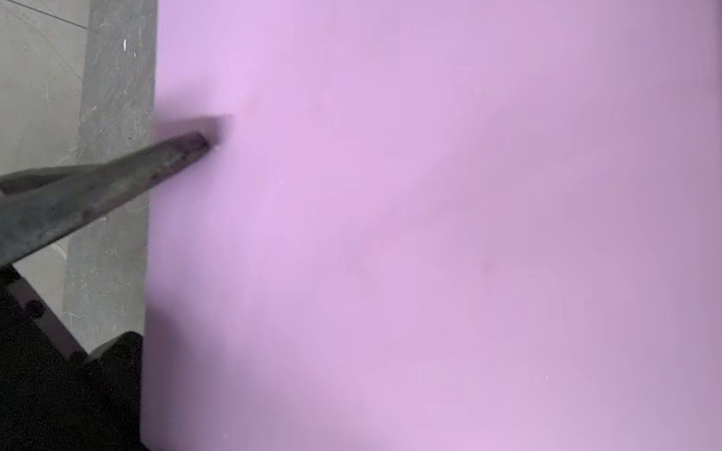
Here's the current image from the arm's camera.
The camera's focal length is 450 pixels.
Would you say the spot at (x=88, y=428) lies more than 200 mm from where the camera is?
No
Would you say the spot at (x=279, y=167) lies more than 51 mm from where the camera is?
Yes
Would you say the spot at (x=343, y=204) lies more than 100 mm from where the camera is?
No
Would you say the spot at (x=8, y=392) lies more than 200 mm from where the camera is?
No
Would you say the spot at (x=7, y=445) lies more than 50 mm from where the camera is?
Yes
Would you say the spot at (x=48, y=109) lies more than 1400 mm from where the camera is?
No
